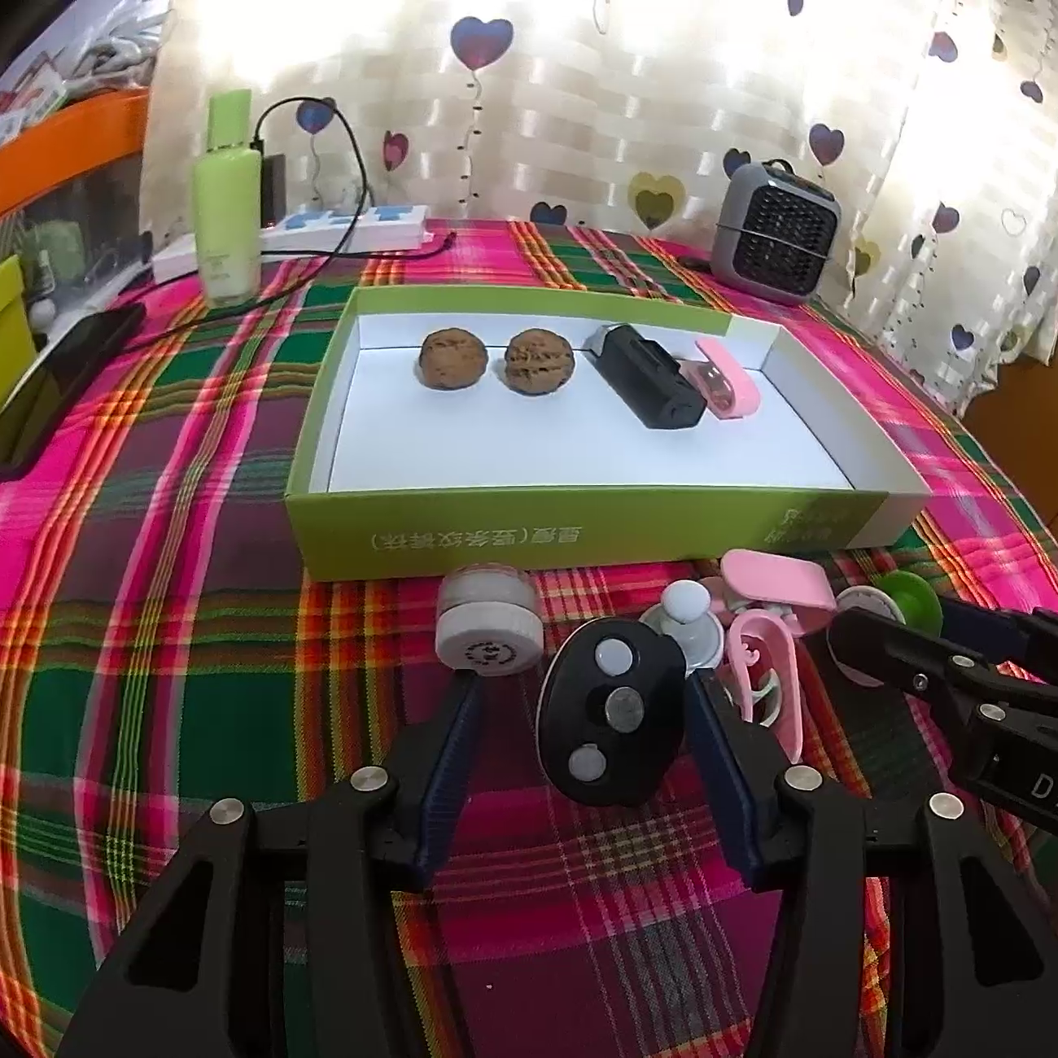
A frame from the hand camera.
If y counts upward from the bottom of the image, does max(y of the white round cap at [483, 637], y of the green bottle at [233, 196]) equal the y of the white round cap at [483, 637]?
no

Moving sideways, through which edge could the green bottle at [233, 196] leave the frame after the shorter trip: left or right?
left

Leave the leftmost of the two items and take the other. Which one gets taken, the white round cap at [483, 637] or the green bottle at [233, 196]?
the white round cap

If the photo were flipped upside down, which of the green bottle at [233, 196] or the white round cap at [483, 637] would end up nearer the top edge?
the white round cap

